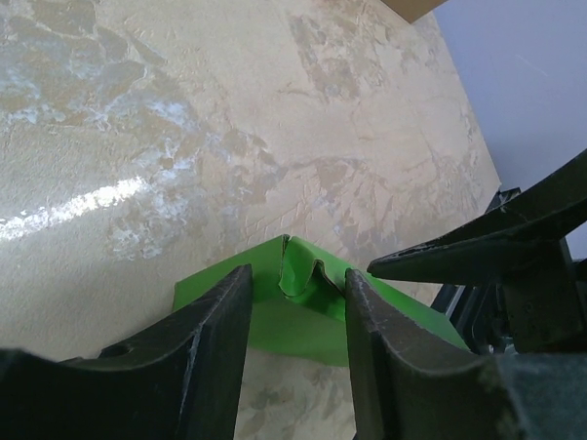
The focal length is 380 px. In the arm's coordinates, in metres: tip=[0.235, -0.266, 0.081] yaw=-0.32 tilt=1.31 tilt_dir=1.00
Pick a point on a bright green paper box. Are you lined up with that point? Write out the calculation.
Bright green paper box: at (297, 315)
Spot straight below the gripper: (297, 276)
Error right in the picture ≈ 0.009 m
Error up in the picture ≈ -0.014 m
Picture right, in the arm's axes = (cos(yaw), sin(yaw)) = (cos(-0.32), sin(-0.32)) = (0.949, -0.315)
Picture up, in the arm's axes = (-sin(yaw), cos(yaw)) = (0.315, 0.949)
Move = error right · picture right + error up · picture up = 0.009 · (0.949, -0.315) + (-0.014) · (0.315, 0.949) = (0.004, -0.016) m
Target = tip + move = (0.235, -0.266) + (0.004, -0.016) = (0.239, -0.282) m
Distance to move = √(0.004² + (-0.016)²) = 0.016 m
Lined up (within 0.02 m)? 0.016 < 0.02, so yes
